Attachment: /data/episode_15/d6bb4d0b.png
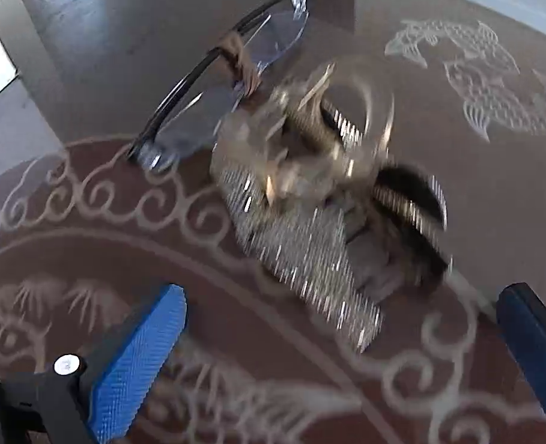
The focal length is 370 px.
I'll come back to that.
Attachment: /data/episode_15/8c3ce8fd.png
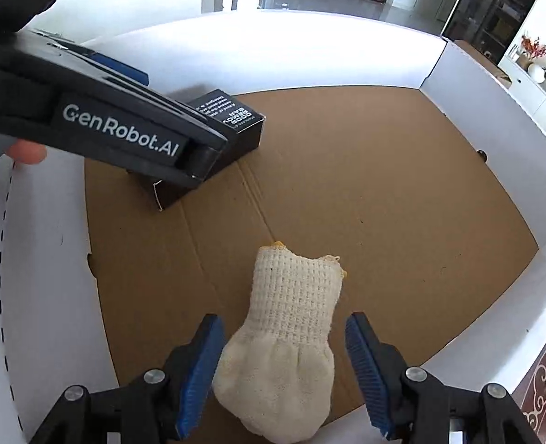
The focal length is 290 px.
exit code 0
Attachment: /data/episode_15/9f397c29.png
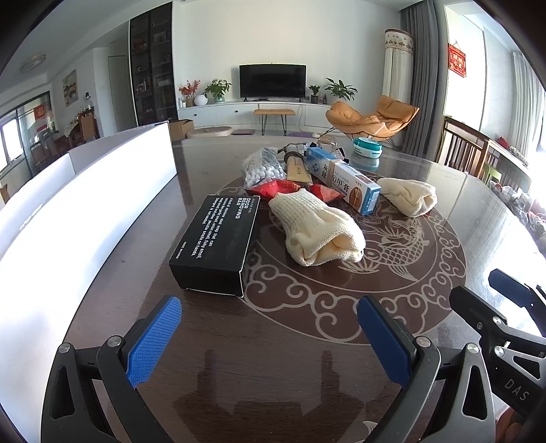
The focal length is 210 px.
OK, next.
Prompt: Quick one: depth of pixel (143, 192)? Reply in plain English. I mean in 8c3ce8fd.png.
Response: Roughly 0.204m from the viewpoint.

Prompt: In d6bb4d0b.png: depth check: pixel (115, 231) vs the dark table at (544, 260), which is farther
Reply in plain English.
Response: pixel (115, 231)

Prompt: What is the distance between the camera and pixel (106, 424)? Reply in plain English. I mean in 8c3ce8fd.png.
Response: Maybe 0.057m.

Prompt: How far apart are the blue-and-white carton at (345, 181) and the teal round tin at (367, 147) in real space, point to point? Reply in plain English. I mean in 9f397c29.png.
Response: Just about 0.239m.

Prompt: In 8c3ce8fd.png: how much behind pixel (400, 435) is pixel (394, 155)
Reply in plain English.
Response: I'd say 0.206m.

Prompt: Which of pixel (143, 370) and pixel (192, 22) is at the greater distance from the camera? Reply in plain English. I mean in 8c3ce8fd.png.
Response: Pixel (192, 22), I'd say.

